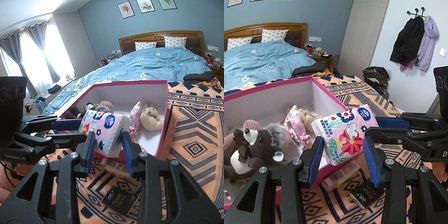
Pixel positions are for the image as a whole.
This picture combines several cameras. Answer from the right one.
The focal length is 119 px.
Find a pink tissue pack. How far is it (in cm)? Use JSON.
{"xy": [346, 136], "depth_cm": 12.5}
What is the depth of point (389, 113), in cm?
47.0
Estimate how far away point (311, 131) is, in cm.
28.9
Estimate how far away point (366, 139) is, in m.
0.112
